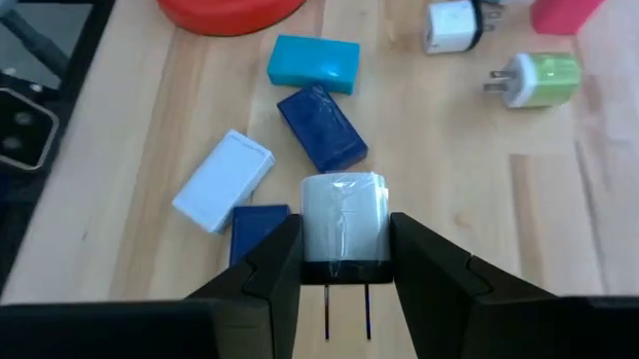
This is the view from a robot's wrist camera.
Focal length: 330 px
> Could you estimate how far the white plug cube at (345, 216) is from the camera? [centimeters] A rough figure will do. Answer in a sentence.
I'd estimate 10 centimetres.
> Which of these two is further from the camera: the green plug at (538, 77), the surface at (128, 154)? Answer in a sentence.
It's the surface at (128, 154).
> How far back from the lens is the teal block at (314, 63)? [centimeters] A rough figure will do. Tell me briefly.
Looks like 24 centimetres.
> Guess how far the pale block at (222, 180) is from the lens. [centimeters] A rough figure will do. Tell me briefly.
Around 21 centimetres.
> Find the real distance, not the image one, between the surface at (81, 174) and the teal block at (314, 63). [centimeters] A rough figure will do. Tell me briefly.
Somewhere around 18 centimetres.
> What distance separates the surface at (176, 194) from the camera? [centimeters] A rough figure will do. Tell me briefly.
Roughly 23 centimetres.
